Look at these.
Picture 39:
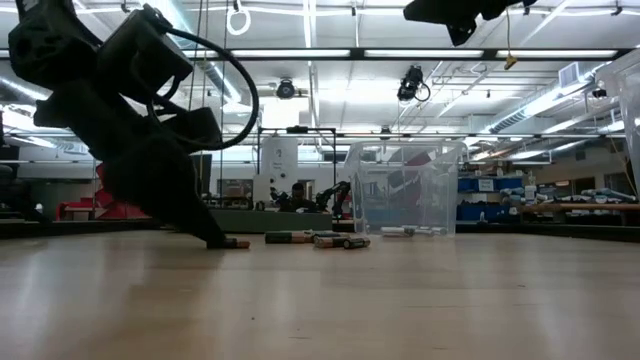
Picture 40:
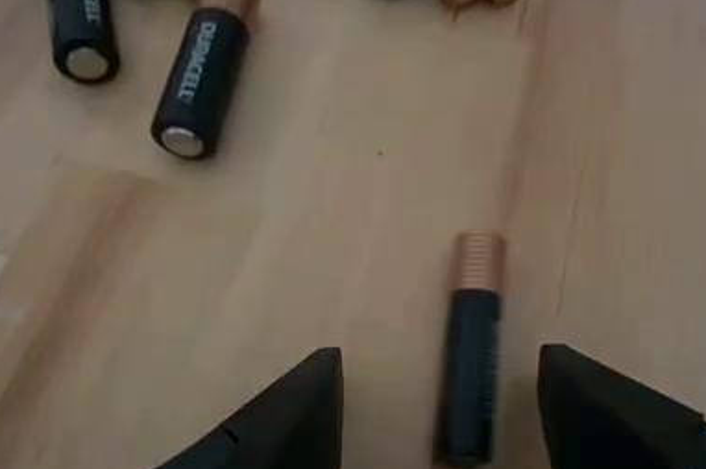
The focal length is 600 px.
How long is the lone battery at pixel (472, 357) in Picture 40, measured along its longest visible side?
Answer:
~46 millimeters
